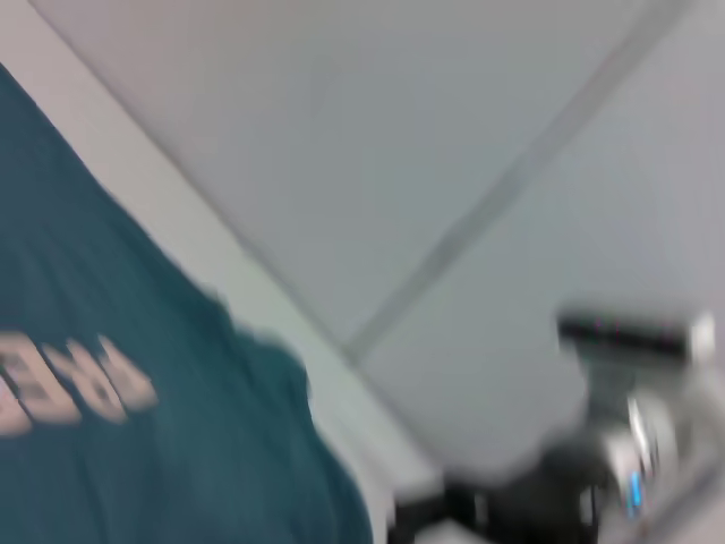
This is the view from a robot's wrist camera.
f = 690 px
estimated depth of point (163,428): 18 inches.
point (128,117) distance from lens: 40 inches.
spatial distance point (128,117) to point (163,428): 27 inches.
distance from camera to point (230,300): 30 inches.
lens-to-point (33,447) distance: 13 inches.
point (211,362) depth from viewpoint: 22 inches.
